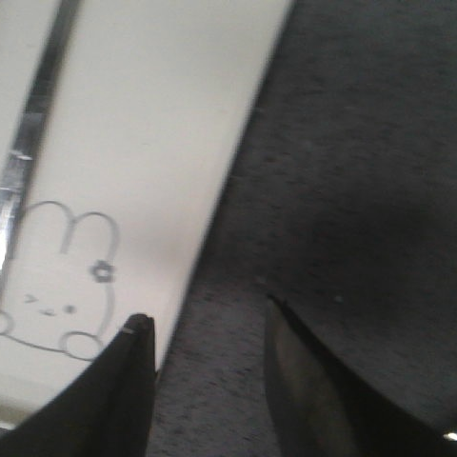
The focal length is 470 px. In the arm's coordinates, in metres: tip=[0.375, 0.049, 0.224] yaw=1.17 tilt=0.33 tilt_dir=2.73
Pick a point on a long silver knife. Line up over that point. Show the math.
Long silver knife: at (0, 224)
Where the gripper would land: (212, 277)
Offset right in the image ≈ -0.100 m
Offset up in the image ≈ 0.028 m
Image right, in the arm's axes = (cos(yaw), sin(yaw)) = (cos(1.17), sin(1.17)) = (0.390, 0.921)
Image up, in the arm's axes = (-sin(yaw), cos(yaw)) = (-0.921, 0.390)
Move = offset right × image right + offset up × image up = -0.100 × (0.390, 0.921) + 0.028 × (-0.921, 0.390) = (-0.065, -0.081) m
Target = tip + move = (0.375, 0.049) + (-0.065, -0.081) = (0.310, -0.032) m
Distance to move = √((-0.065)² + (-0.081)²) = 0.104 m
Lined up before moving (within 0.02 m)? 0.104 ≥ 0.02, so no
